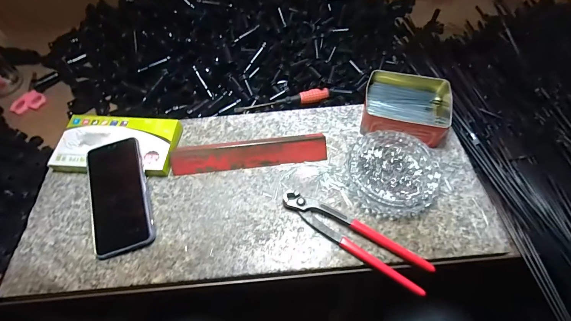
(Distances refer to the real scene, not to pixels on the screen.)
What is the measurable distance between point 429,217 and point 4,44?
0.958 metres

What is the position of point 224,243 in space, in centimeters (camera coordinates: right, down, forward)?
(-8.0, 10.9, 36.5)

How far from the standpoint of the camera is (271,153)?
1.373 ft

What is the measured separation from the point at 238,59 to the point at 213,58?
0.152ft

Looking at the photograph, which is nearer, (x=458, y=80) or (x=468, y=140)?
(x=468, y=140)

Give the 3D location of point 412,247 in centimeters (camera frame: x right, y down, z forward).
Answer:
(16.2, 11.1, 35.4)

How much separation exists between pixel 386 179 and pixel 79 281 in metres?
0.422

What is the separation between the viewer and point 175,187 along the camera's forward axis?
1.344ft

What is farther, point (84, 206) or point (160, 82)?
point (160, 82)

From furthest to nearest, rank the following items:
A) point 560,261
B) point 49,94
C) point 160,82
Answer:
point 49,94 → point 160,82 → point 560,261

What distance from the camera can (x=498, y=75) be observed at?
0.491 metres

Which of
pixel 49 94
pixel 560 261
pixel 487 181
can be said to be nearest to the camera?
pixel 560 261

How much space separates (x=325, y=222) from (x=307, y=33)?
0.368 m

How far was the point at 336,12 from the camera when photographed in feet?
1.872

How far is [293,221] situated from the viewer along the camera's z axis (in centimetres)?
37.7

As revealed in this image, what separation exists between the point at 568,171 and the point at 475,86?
190 millimetres

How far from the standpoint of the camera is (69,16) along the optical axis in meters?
0.780

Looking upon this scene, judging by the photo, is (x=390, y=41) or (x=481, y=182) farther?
(x=390, y=41)

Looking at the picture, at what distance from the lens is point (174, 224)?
0.379 metres

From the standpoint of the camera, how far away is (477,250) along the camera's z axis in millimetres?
349

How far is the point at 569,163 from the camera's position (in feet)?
1.306

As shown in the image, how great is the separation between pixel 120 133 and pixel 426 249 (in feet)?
1.533

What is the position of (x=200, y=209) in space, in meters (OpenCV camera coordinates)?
(-0.119, 0.070, 0.391)
